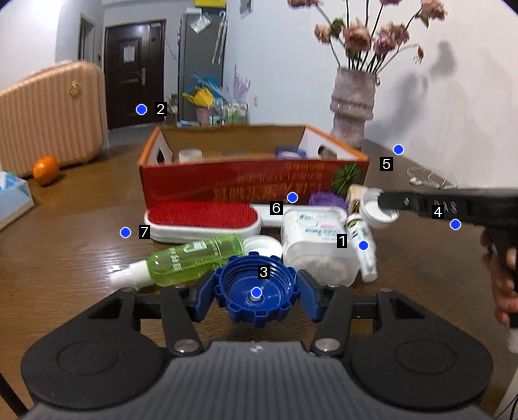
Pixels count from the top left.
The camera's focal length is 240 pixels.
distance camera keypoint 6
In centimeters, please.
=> 33.9 centimeters
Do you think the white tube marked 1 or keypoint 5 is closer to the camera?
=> the white tube marked 1
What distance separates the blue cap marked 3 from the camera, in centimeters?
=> 13.7 centimeters
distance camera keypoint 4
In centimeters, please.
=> 34.1 centimeters
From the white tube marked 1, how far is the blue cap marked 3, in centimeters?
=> 14.8 centimeters
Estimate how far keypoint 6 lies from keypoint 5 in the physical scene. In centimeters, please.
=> 62.2 centimeters
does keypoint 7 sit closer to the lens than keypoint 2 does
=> yes
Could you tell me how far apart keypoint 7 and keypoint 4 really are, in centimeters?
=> 53.8 centimeters
